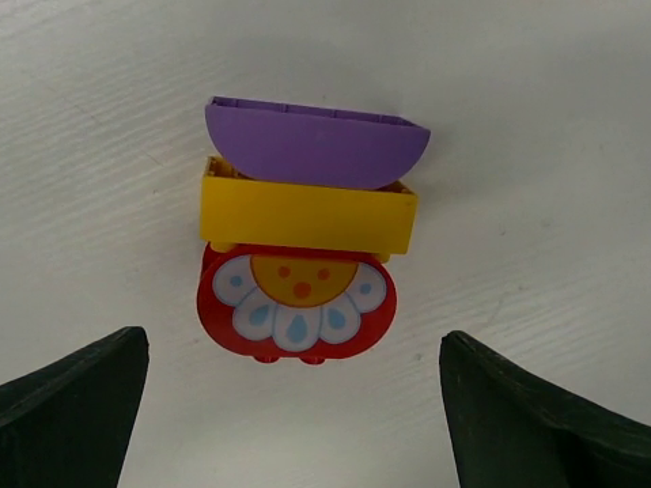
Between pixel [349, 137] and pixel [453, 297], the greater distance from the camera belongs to pixel [453, 297].
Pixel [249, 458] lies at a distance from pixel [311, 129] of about 145 millimetres.
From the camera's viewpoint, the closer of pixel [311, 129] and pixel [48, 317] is pixel [311, 129].
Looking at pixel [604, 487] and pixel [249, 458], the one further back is pixel [249, 458].
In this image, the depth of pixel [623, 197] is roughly 205 millimetres.
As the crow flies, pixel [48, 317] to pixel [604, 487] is 180 millimetres.
